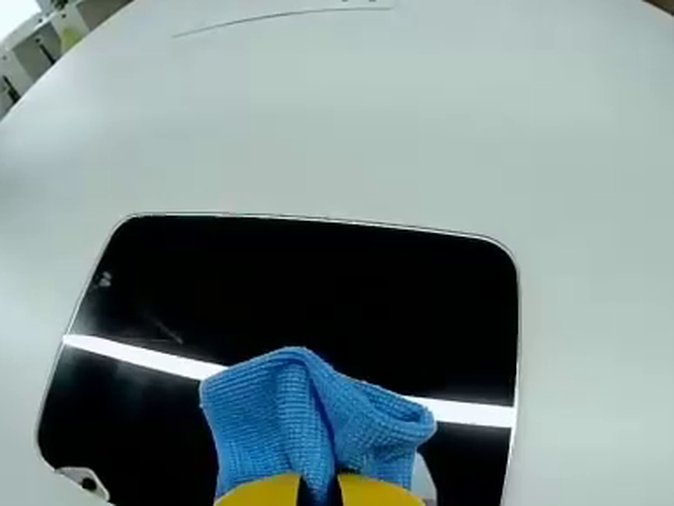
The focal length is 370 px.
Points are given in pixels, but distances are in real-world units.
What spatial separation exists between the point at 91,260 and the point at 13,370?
95 millimetres

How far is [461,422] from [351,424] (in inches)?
1.99

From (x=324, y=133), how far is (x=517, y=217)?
125 millimetres

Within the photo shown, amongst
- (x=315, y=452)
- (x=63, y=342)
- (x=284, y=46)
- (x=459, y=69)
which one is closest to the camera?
(x=315, y=452)

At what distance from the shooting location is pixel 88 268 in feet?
0.640

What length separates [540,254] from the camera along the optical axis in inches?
6.47

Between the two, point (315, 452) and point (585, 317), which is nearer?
point (315, 452)

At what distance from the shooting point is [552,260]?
16.2 cm

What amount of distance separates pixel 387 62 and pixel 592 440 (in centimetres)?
28.8

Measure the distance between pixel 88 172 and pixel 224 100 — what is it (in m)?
0.129

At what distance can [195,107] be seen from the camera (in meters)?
0.273

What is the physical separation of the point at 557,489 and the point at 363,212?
0.158m

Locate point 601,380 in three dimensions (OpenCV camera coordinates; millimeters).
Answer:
(121, 50, 127)

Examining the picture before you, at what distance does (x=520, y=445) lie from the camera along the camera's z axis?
0.389ft

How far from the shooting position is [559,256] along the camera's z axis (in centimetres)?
16.3

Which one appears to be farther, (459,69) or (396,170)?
(459,69)

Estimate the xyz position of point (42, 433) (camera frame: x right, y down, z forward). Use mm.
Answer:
(-160, 92, 135)

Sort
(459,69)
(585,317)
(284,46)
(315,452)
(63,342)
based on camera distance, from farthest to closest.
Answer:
(284,46) > (459,69) > (63,342) > (585,317) > (315,452)

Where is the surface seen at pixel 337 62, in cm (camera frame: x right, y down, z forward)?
(0.4, -16.2, 28.1)

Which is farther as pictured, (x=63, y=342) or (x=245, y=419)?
(x=63, y=342)

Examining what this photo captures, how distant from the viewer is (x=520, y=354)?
5.39 inches

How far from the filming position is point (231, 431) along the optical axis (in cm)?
10.6

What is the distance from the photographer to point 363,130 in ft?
0.739
